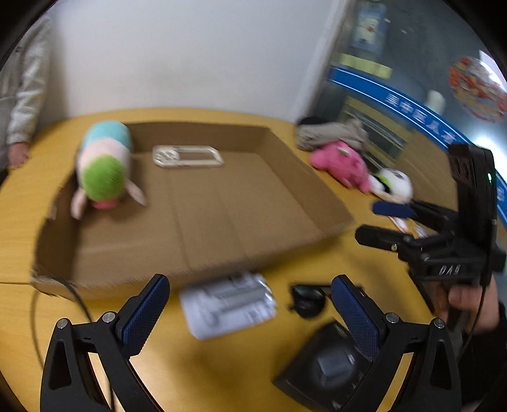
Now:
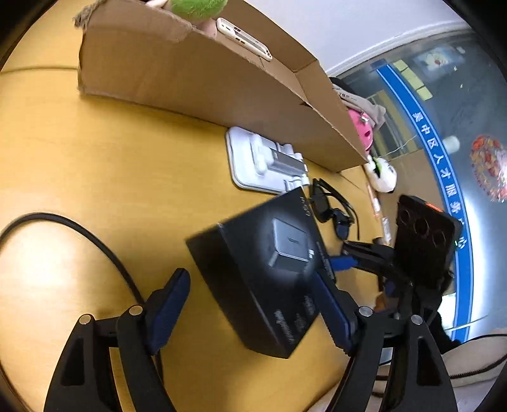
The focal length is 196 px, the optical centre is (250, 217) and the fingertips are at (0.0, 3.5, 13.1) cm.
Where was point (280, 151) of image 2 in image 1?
[233, 289]
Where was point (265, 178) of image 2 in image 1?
[220, 324]
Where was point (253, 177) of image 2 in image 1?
[208, 331]
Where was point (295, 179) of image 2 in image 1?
[257, 304]
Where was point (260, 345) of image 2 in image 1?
out of view
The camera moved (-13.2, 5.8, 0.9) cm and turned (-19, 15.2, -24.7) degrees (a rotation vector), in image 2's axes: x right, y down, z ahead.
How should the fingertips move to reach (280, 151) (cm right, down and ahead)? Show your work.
In image 1: (233, 289)
Lens distortion: small
Without the rotation = (233, 289) rotated by (19, -15.2, 24.7) degrees = (166, 200)
Shift in x = 166 - 280 = -114 px
Pixels from centre = 166 - 250 = -84 px
Depth = (focal length * move right - pixels from centre * move ahead) / shift = (196 * (-13.2) - (-84) * 0.9) / (-114) = (-2587.2 - (-75.6)) / (-114) = -2511.6 / (-114) = 22.0 cm
Right of the camera ≈ 3.6 cm
Down from the camera ≈ -7.7 cm
From the fingertips = (right, down, depth) - fingertips = (3.6, -7.7, 22.0) - (0.0, 3.5, 13.1) = (3.6, -11.2, 8.9) cm
Between the fingers? no
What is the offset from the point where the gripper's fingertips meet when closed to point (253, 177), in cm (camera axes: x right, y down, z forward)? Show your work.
In image 1: (208, 331)
Lens distortion: too large to triangulate
Depth by eye ≈ 17.8 cm
Right of the camera = (x - centre x) * depth / focal length = (253 - 250) * 17.8 / 196 = 0.3 cm
Down from the camera = (y - centre y) * depth / focal length = (177 - 217) * 17.8 / 196 = -3.6 cm
From the fingertips = (right, down, depth) - fingertips = (0.3, -3.6, 17.8) - (0.0, 3.5, 13.1) = (0.3, -7.1, 4.7) cm
Between the fingers? no
